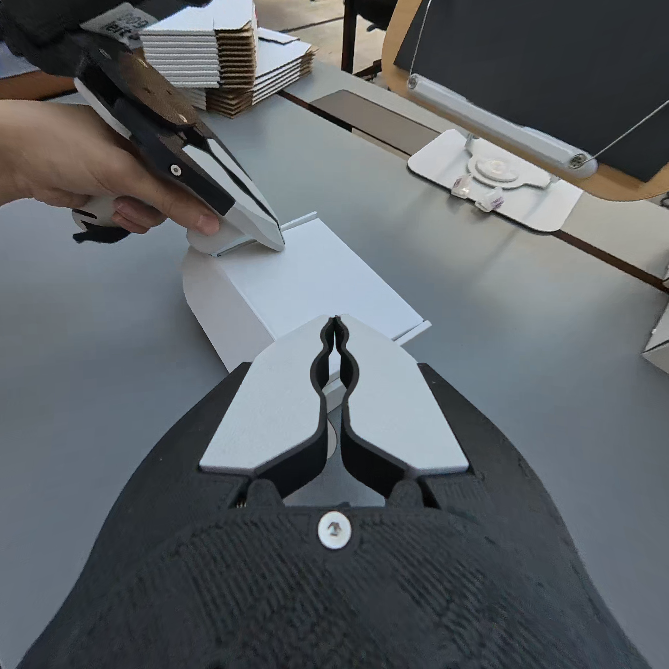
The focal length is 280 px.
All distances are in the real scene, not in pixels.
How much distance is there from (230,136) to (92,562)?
52.7 cm

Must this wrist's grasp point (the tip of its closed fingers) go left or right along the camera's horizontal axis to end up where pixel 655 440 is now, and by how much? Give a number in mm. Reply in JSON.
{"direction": "right", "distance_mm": 265}

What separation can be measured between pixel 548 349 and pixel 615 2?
0.282 meters

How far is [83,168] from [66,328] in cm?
15.9

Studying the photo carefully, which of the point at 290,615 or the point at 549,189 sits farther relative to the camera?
the point at 549,189

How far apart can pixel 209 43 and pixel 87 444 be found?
1.760 feet

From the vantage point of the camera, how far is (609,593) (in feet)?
0.594

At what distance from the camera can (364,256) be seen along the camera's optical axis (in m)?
0.320

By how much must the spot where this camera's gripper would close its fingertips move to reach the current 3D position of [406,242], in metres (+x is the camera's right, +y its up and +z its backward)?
(0.086, 0.103, -0.192)

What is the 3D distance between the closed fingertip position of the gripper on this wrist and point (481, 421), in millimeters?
86

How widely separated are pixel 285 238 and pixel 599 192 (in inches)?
11.43

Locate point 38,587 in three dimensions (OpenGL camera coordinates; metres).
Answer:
(-0.178, -0.152, -0.169)

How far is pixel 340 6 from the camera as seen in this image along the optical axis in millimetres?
3286

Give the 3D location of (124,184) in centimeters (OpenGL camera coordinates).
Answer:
(-13.1, 9.4, -17.5)

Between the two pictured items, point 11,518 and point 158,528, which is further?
point 11,518

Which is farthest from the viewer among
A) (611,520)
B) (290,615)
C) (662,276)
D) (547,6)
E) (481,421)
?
(662,276)

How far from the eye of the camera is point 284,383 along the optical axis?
8.7cm

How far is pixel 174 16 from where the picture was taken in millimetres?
417

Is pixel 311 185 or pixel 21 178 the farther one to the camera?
pixel 311 185

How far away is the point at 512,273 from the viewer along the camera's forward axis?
0.320 meters

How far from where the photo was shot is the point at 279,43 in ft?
1.797

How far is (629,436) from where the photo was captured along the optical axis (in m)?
0.232

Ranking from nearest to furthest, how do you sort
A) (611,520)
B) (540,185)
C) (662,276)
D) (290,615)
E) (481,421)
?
(290,615) < (481,421) < (611,520) < (662,276) < (540,185)

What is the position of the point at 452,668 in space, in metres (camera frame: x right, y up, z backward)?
(0.015, -0.044, -0.037)

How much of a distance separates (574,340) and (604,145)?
0.174m

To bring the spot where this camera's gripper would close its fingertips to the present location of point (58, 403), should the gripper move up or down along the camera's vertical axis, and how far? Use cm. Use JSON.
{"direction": "down", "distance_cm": 6.2}

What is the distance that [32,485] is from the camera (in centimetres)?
19.4
